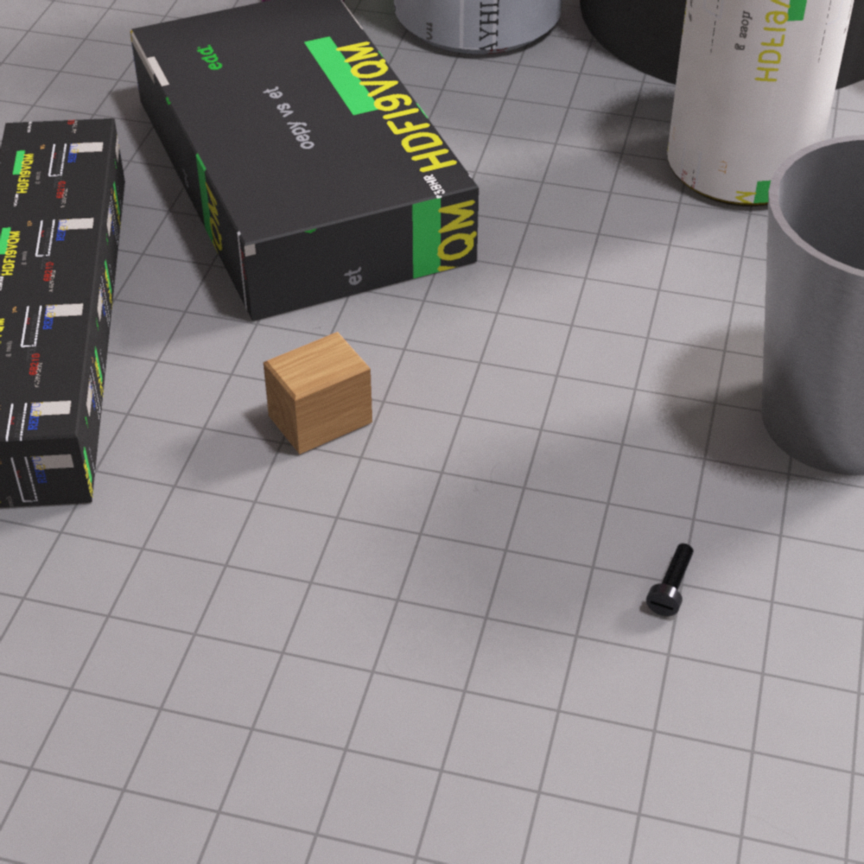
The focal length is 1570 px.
the block near 318,392 depth from viewpoint: 55.5 cm
range the block near 318,392 to the bolt near 668,590: 14.1 cm
viewer distance to the bolt near 668,590: 51.1 cm
pixel 301,329 to the box near 55,303 dist: 9.7 cm
estimated 3D distance, pixel 778,389 to pixel 188,18: 33.0 cm
direct distance pixel 448,714–pixel 141,85: 36.3 cm
which farther pixel 605,733 vs the box near 55,303: The box near 55,303
further back: pixel 778,389 or pixel 44,136: Pixel 44,136
